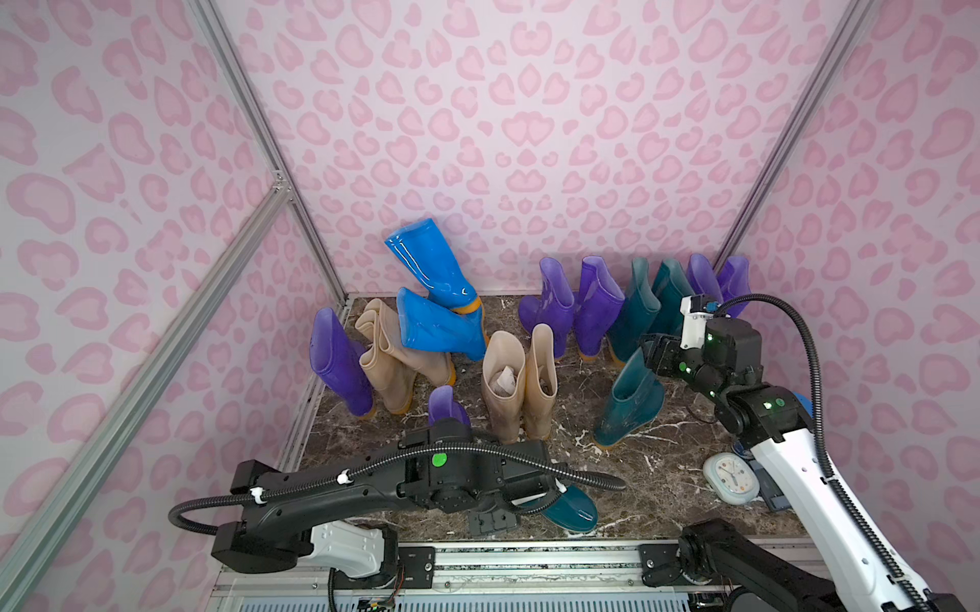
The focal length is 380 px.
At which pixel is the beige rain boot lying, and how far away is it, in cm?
(505, 358), 83.4 cm
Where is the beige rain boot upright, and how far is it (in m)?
(540, 390), 0.703 m
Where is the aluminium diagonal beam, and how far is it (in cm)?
(264, 210), 86.4 cm
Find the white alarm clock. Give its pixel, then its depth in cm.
(727, 478), 83.2 cm
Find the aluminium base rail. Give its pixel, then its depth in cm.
(541, 576), 74.2 cm
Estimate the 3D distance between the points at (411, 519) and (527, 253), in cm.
76.9
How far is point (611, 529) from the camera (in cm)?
79.7
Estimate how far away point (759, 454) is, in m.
0.481
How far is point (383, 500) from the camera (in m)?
0.370
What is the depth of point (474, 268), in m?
1.208
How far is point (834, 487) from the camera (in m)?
0.426
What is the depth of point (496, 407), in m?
0.744
